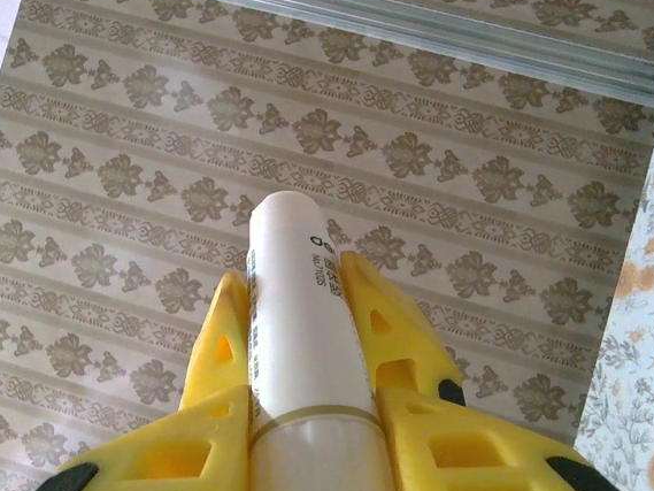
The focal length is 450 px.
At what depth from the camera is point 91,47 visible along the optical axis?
673mm

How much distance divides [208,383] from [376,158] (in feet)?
1.93

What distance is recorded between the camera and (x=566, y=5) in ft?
1.78

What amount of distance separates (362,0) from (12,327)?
71.5 centimetres

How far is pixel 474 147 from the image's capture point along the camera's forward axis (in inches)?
25.68

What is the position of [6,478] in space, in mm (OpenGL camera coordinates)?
(-491, -357, -670)

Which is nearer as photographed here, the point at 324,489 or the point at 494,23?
the point at 324,489

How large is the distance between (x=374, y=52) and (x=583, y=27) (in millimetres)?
273

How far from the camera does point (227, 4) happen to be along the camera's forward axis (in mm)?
668

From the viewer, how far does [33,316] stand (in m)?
0.67

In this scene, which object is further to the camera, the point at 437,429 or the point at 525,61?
the point at 525,61

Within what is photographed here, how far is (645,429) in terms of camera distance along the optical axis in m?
0.46

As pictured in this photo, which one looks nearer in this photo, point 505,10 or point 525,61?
point 505,10

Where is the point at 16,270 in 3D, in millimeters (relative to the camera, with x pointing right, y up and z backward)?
(-477, -39, -671)

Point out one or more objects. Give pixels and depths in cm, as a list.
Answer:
- white tube [290,240]: 11.4 cm

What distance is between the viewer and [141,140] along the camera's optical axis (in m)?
0.67

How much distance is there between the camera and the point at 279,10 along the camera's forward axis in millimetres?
661

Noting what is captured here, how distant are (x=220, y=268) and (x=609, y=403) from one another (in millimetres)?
523
